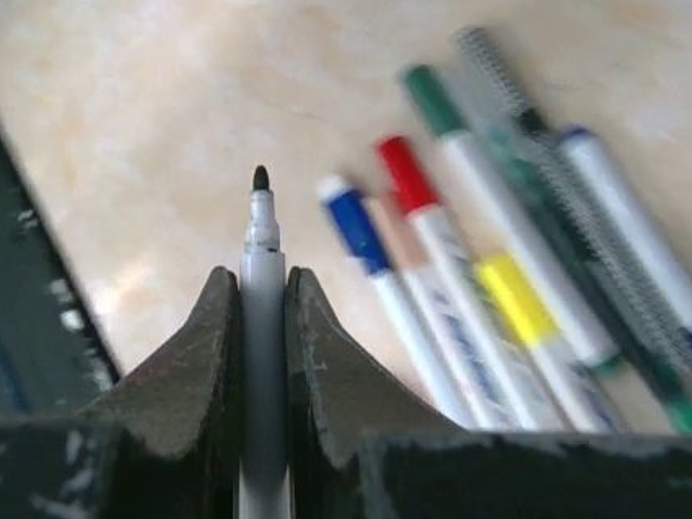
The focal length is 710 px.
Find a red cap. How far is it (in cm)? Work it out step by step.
Pixel: (393, 150)
Opposite edges: (391, 137), (420, 206)
Span in pixels = √((420 − 391)² + (206 − 137)²) = 75 px
Actual span ≈ 2.8 cm
Depth = focal length × actual span / span in pixels = 710 × 2.8 / 75 = 26.5 cm
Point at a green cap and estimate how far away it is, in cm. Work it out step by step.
Pixel: (430, 101)
Opposite edges: (413, 66), (449, 132)
Span in pixels = √((449 − 413)² + (132 − 66)²) = 75 px
Actual span ≈ 2.8 cm
Depth = focal length × actual span / span in pixels = 710 × 2.8 / 75 = 26.5 cm
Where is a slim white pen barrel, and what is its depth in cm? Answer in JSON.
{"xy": [580, 147], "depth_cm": 22.5}
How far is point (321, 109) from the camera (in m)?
0.284
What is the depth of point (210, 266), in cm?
31.0
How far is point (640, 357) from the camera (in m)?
0.215
